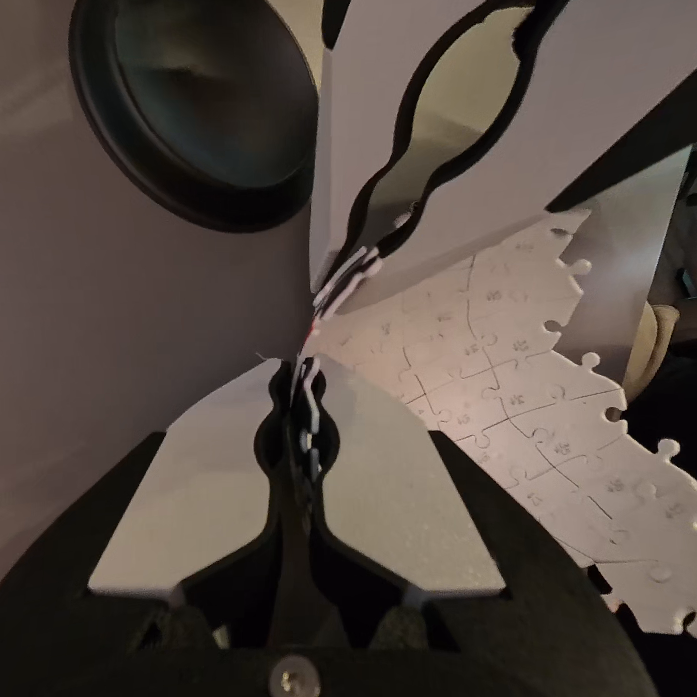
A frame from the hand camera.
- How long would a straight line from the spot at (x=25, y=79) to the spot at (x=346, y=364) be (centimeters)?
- 13.3 cm.
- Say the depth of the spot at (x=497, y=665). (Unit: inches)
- 2.1 in.
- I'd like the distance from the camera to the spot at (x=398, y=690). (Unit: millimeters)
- 45 mm.
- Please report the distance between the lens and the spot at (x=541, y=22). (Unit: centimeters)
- 8.8 cm.
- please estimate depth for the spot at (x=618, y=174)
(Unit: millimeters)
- 97 mm.
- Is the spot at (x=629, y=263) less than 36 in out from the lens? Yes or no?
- Yes.
